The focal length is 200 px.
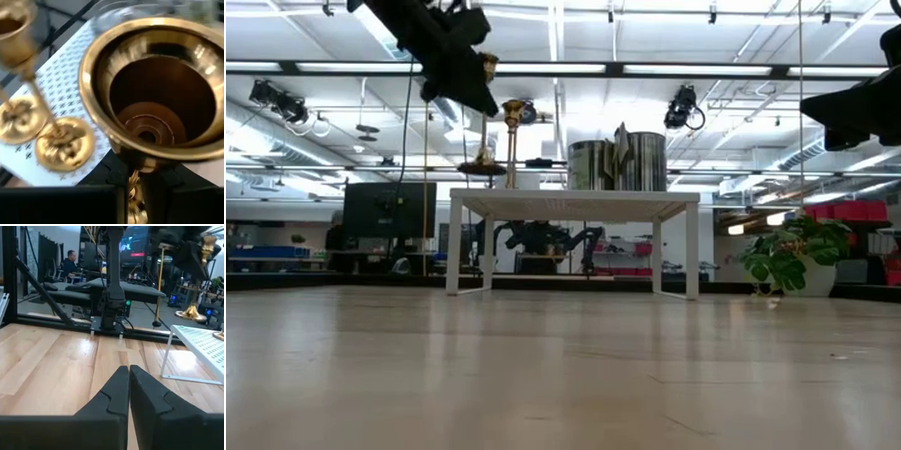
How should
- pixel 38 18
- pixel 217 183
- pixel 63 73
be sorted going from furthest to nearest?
pixel 38 18 > pixel 217 183 > pixel 63 73

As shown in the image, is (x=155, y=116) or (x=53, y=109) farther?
(x=53, y=109)

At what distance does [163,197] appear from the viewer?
0.061 m

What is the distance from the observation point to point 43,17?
146.6 centimetres

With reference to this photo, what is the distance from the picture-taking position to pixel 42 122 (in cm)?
23.7

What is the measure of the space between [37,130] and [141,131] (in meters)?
0.167

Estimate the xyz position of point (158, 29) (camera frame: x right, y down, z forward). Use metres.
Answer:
(0.019, -0.033, 0.080)

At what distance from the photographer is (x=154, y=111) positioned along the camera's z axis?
0.099 m

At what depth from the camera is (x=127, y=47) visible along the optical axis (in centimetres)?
8.2

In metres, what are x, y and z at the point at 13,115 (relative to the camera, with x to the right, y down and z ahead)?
(-0.112, 0.004, 0.229)

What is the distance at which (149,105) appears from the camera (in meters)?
0.099

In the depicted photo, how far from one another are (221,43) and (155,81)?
0.031 meters

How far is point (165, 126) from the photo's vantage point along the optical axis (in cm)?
9.7

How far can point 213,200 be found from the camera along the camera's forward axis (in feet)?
0.117

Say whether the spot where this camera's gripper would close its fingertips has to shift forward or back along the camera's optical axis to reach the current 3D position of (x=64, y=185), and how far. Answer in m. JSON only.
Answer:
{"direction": "forward", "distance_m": 0.099}

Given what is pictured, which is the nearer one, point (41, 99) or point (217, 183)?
point (41, 99)

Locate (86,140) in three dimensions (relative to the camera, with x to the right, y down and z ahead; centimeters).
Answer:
(-2.8, 3.1, 22.3)

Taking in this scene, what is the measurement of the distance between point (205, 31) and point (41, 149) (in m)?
0.196

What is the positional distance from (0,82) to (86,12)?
1062mm

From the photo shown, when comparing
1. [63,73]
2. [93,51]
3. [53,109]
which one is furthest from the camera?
[63,73]

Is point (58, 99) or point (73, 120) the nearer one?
point (73, 120)

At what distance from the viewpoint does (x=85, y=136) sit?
0.740ft

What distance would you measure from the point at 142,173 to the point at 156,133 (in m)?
0.021

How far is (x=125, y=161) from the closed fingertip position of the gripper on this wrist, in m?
0.034

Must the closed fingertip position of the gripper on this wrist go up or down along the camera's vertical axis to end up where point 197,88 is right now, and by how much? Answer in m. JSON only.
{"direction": "up", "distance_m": 0.030}

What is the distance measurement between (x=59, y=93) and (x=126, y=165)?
21.5 cm

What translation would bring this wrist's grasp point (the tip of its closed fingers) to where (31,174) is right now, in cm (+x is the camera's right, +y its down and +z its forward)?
(-9.8, 4.7, 10.6)
